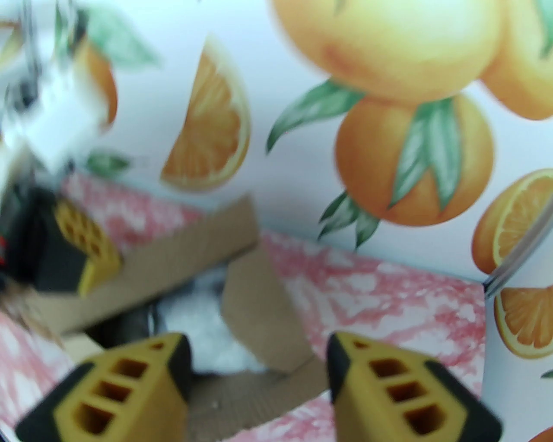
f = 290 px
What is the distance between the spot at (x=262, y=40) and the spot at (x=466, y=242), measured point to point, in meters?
0.502
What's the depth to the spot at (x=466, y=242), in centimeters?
43.6
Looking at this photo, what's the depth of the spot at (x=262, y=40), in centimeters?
34.8
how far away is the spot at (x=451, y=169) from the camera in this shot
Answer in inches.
14.3
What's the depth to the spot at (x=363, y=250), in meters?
0.553
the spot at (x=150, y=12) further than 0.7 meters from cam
no
